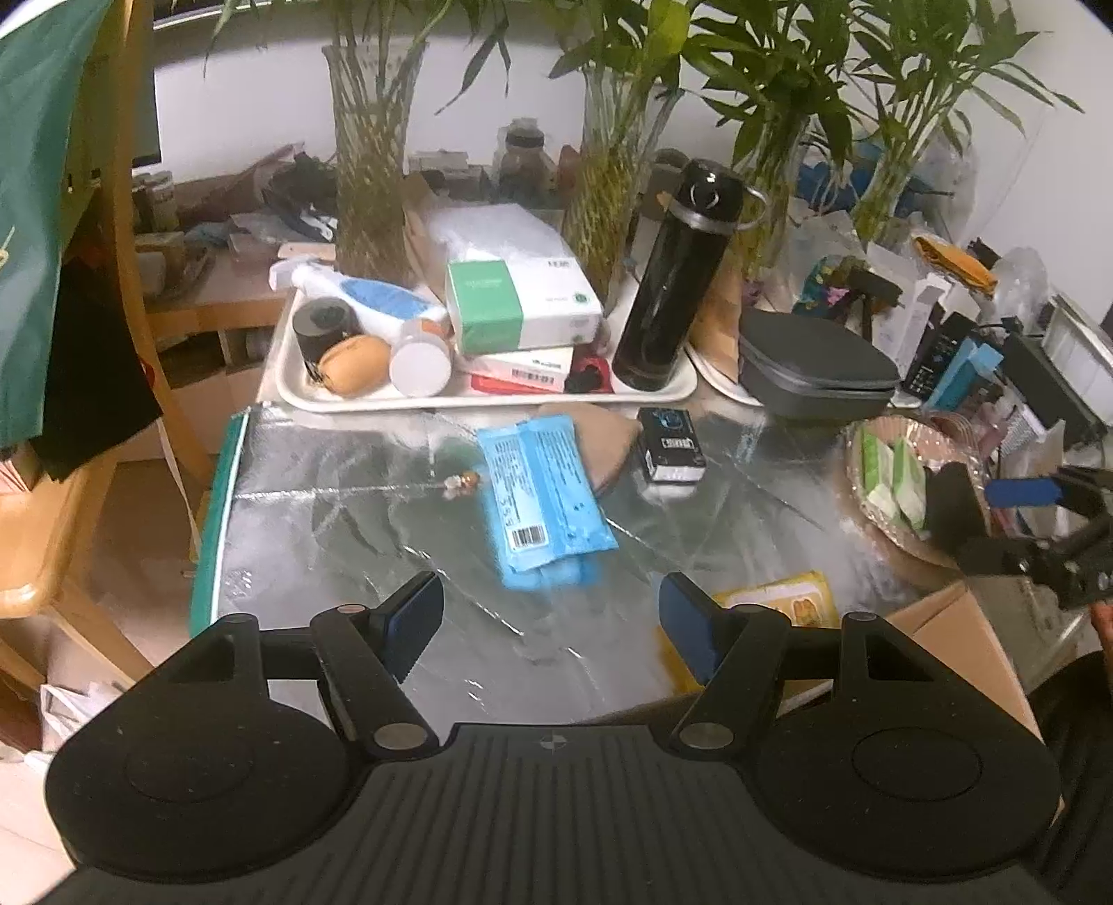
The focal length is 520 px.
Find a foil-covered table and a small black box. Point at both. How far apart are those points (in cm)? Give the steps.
Foil-covered table: pixel (334, 530), depth ≈ 36.2 cm
Small black box: pixel (670, 446), depth ≈ 45.0 cm
Gap in the image plane ≈ 27.5 cm
Depth gap = 45.0 − 36.2 = 8.8 cm
Total distance = √(gap in the image plane² + depth gap²) = √(27.5² + 8.8²) = 28.9 cm
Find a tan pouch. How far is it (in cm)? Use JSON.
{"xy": [602, 436], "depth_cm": 45.6}
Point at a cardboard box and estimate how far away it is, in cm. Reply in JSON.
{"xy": [961, 631], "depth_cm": 21.6}
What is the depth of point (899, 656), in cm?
7.3
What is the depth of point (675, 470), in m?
0.445
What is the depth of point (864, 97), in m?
0.804
